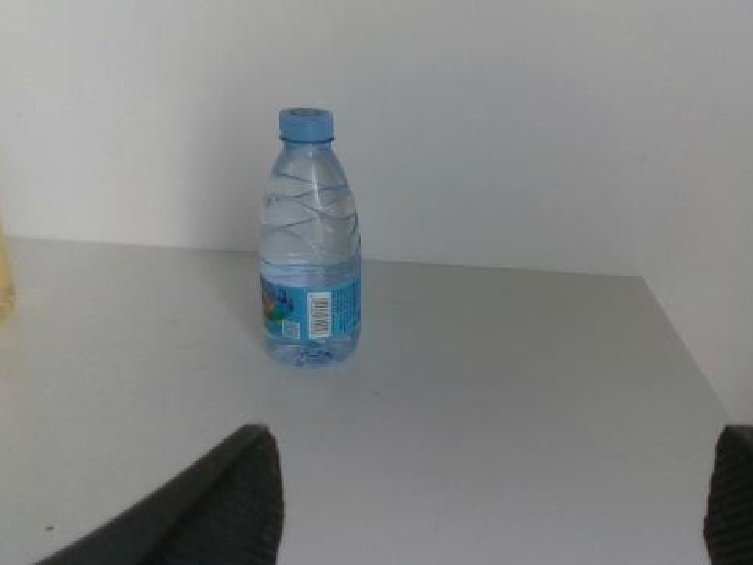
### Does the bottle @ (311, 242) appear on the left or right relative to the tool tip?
Left

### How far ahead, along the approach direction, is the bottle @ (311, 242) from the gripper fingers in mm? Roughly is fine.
340 millimetres

